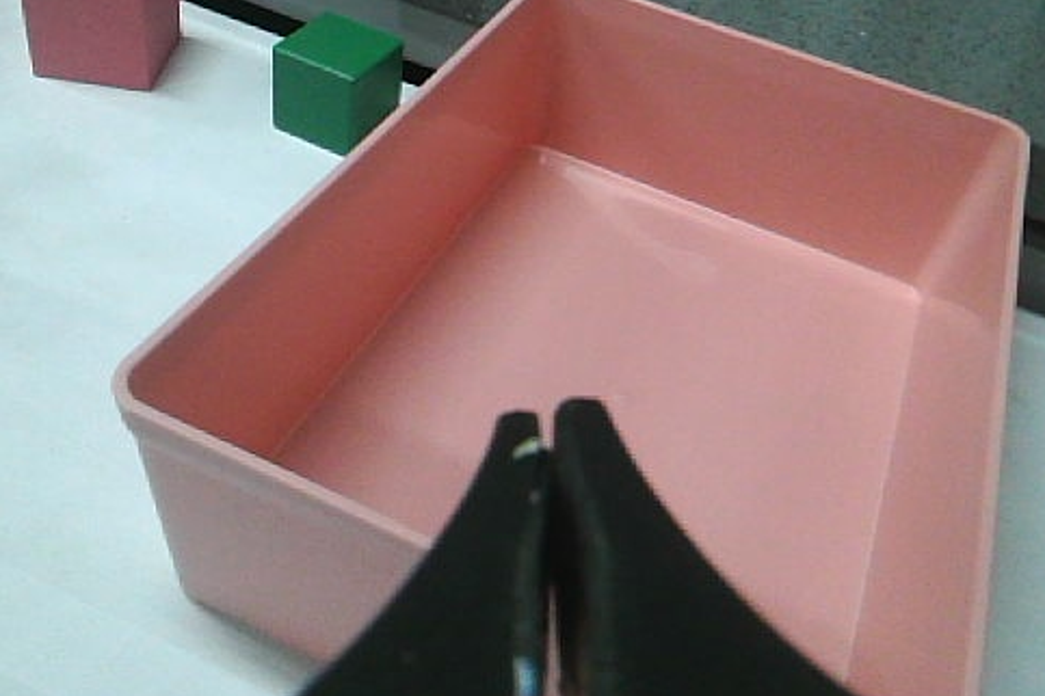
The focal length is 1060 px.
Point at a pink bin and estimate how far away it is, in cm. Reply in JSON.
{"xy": [639, 206], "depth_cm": 55.5}
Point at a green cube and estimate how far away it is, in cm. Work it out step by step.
Position in the image: (336, 72)
Opposite edges: (310, 140), (354, 23)
Size in the image = √((354 - 310)² + (140 - 23)²) = 125 px
Actual size ≈ 6.6 cm
Distance from the camera = focal length × actual size / size in the image = 1060 × 6.6 / 125 = 56.0 cm
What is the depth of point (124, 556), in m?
0.364
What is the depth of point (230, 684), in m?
0.336
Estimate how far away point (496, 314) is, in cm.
47.4
